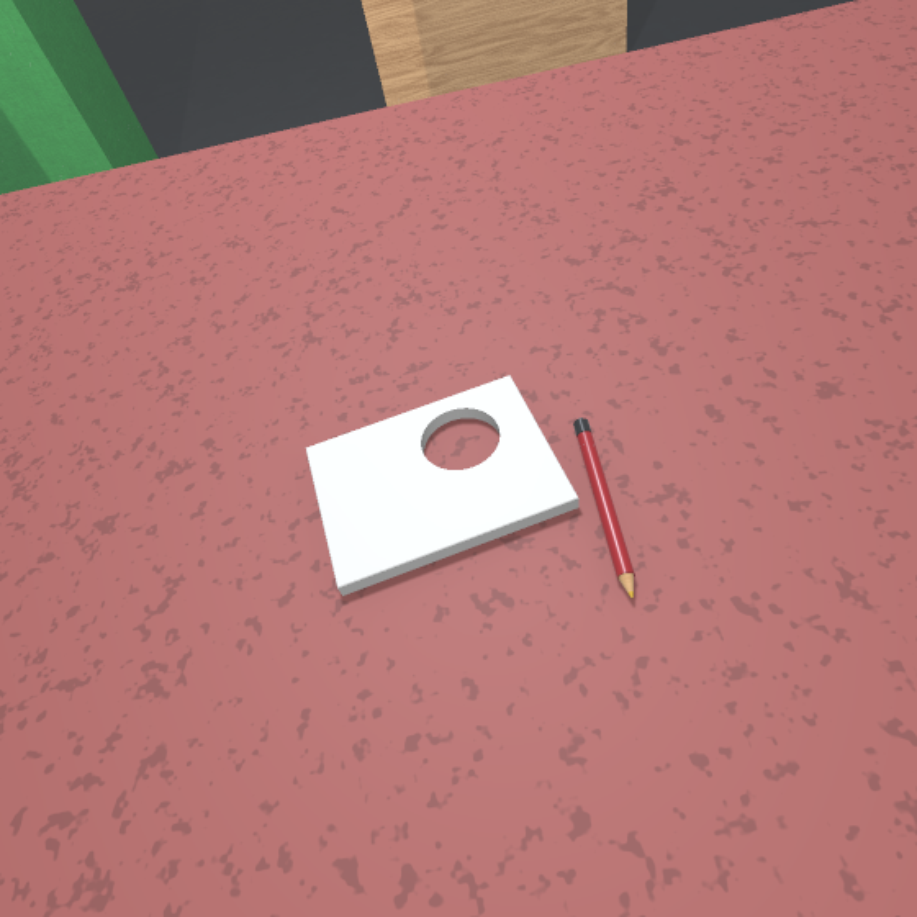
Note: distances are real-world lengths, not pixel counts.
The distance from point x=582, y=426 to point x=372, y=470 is 0.12 m.
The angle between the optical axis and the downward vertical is 39°.
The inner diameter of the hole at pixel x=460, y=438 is 0.05 m.
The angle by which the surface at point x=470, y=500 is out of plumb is 90°.
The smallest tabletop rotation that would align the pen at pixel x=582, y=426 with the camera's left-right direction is 84°.
